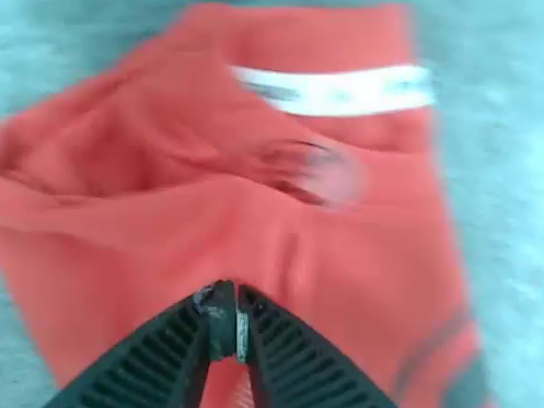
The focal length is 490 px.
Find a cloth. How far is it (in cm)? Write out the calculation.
Location: (152, 183)
Edge pixels: (22, 311), (448, 219)
Apparent span = √((448 - 22)² + (311 - 219)²) = 436 px
Physical span ≈ 12.6 cm
Depth = focal length × physical span / apparent span = 490 × 12.6 / 436 = 14.2 cm
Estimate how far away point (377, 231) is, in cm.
14.4
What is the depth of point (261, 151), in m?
0.133
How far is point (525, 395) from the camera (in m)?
0.181
